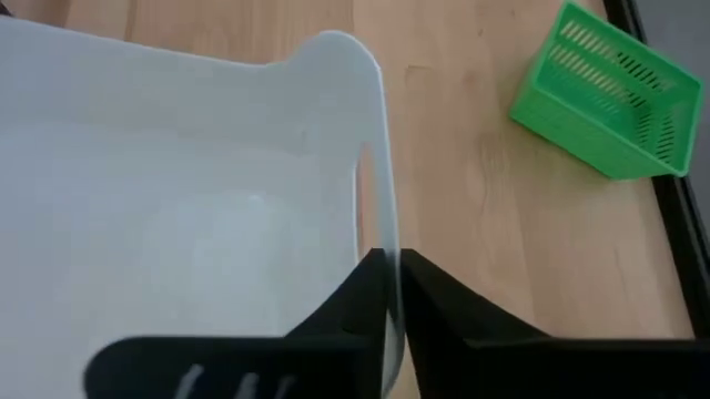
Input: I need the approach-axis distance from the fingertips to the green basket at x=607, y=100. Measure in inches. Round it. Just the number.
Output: 11
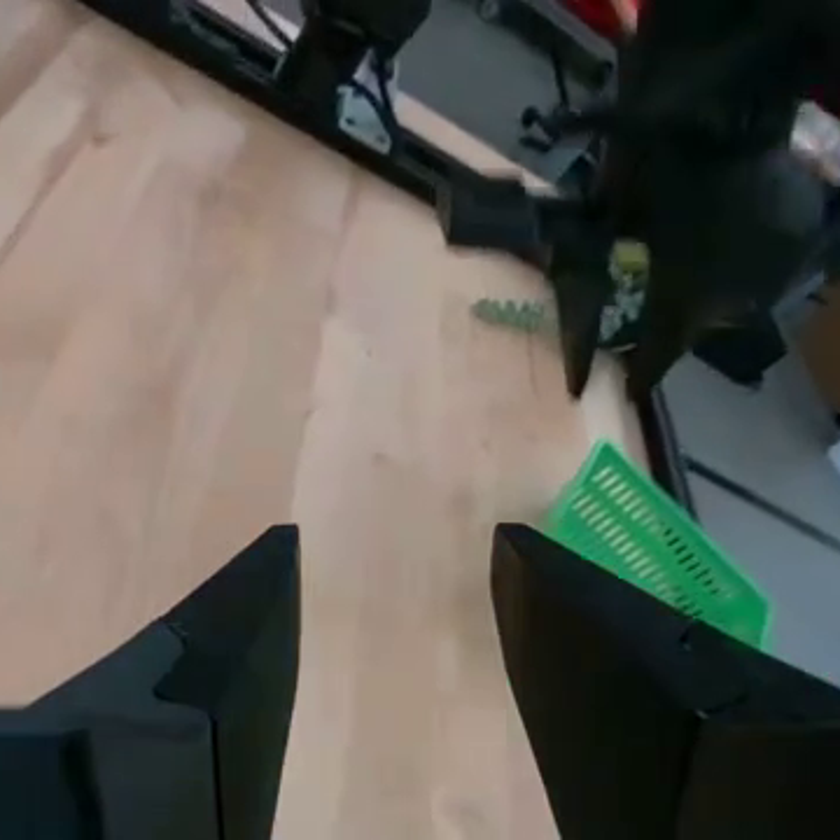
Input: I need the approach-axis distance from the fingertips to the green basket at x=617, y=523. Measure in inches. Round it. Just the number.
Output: 14
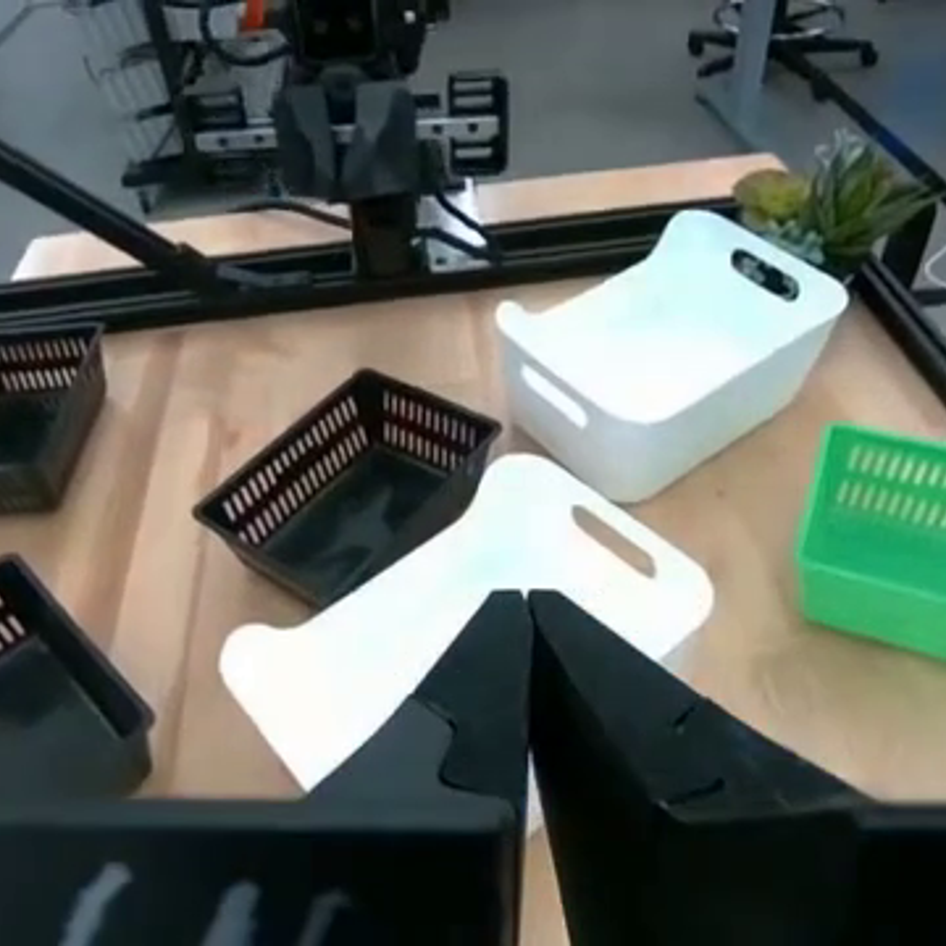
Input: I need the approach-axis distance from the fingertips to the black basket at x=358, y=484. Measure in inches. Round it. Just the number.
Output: 16
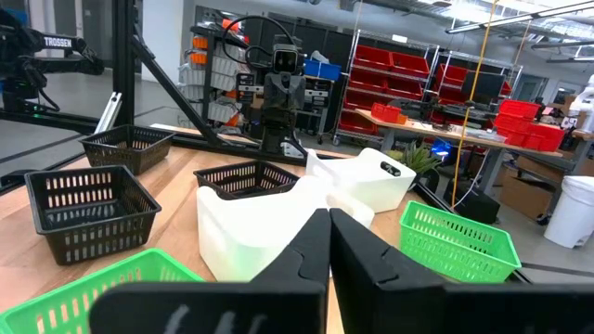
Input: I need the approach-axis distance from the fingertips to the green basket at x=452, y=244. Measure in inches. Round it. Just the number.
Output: 9
